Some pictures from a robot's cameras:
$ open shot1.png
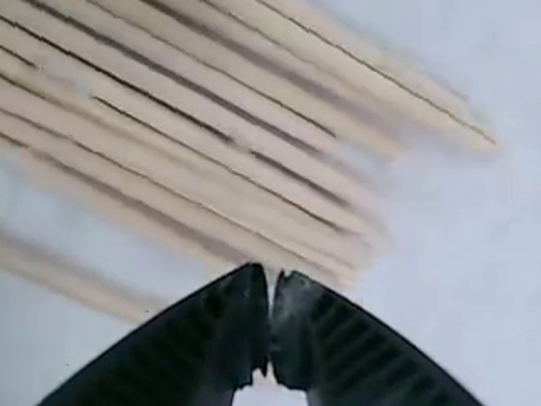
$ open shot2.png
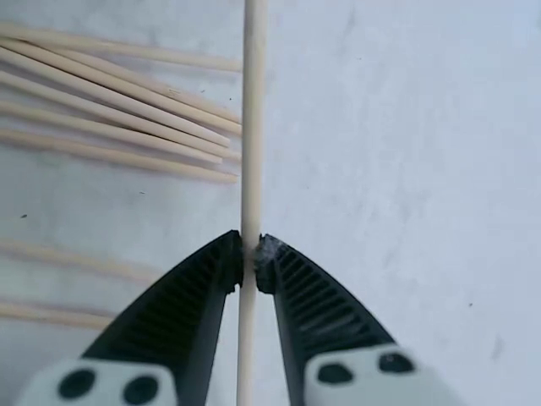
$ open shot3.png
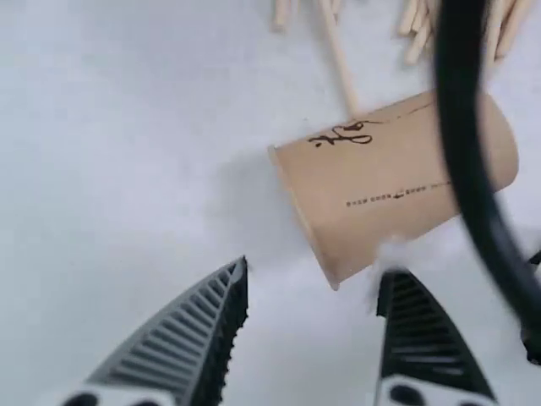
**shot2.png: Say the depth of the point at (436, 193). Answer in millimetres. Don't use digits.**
Two hundred thirty-seven millimetres

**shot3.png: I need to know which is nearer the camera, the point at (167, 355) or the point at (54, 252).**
The point at (167, 355)

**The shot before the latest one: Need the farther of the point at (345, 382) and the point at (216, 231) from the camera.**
The point at (216, 231)

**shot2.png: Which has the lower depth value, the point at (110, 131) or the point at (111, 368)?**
The point at (111, 368)

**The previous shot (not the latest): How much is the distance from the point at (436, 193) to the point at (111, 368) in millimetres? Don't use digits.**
Two hundred thirteen millimetres

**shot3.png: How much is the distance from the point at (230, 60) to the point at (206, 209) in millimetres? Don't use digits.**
Seventy-eight millimetres

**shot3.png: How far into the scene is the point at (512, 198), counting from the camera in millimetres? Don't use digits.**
Two hundred eleven millimetres

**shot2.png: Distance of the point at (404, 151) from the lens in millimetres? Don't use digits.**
Two hundred thirty-four millimetres

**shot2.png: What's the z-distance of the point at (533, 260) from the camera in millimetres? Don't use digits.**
Two hundred fifty-two millimetres

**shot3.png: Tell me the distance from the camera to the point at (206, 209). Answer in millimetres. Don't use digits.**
Two hundred eleven millimetres

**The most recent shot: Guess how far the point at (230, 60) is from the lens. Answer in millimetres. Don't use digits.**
One hundred eighty-four millimetres

